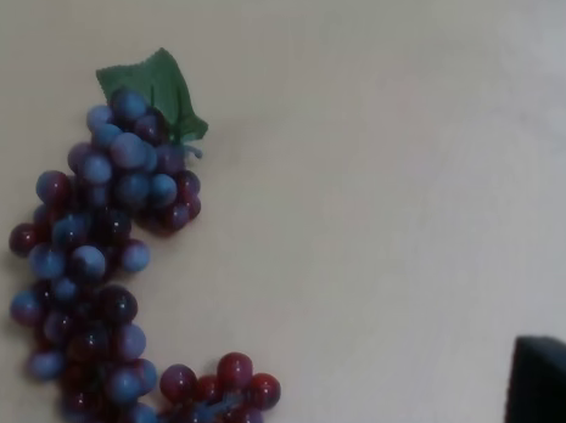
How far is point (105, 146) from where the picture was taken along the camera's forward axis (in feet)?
1.263

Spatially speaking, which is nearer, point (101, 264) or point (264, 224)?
point (101, 264)

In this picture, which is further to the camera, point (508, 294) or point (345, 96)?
point (345, 96)

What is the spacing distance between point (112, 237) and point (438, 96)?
239mm

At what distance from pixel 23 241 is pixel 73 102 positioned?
0.146 meters

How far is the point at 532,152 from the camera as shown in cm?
47.3

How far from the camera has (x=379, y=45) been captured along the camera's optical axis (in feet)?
1.739

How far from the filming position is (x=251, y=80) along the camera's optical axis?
1.680 feet

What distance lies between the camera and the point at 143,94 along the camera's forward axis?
0.439 m

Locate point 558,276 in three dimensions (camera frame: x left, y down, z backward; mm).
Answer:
(-151, 36, -420)

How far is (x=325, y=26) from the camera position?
543mm

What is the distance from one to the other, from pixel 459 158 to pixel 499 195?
35mm

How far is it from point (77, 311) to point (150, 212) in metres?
0.085

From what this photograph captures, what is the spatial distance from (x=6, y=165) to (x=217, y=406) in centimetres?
21.9

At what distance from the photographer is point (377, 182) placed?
18.09 inches

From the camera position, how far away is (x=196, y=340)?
0.395 metres

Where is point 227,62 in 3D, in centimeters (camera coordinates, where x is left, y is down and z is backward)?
(3.9, -10.3, -52.3)

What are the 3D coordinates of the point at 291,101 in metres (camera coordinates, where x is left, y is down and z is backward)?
(-0.006, -0.073, -0.500)

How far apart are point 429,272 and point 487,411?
0.272ft

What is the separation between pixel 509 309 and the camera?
40.8 cm
